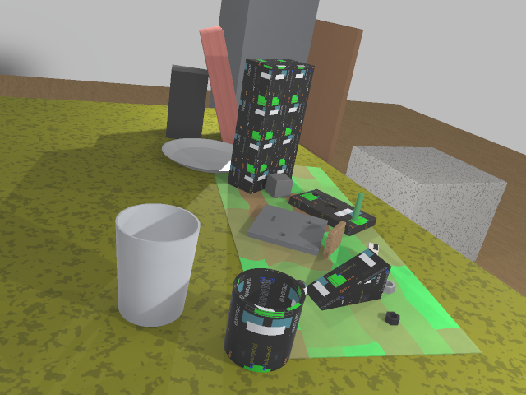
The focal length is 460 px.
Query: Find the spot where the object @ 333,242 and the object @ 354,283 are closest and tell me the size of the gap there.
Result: About 0.057 meters
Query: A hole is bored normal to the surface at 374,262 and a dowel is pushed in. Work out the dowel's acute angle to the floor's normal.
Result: About 28°
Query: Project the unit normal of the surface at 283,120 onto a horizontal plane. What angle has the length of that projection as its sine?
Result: About 90°
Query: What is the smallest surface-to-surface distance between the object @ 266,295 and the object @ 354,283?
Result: About 0.056 meters
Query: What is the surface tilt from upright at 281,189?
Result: About 0°
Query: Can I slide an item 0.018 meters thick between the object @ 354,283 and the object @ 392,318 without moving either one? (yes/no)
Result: Yes
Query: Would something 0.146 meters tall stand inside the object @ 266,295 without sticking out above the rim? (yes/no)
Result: No
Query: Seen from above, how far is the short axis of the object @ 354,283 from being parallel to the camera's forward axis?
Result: About 27°
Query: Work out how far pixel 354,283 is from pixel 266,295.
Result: About 0.139 meters
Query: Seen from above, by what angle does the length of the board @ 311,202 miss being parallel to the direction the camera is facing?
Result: About 50°
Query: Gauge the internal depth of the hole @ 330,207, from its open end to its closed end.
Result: About 0.005 meters
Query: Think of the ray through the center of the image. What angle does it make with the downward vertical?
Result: About 67°
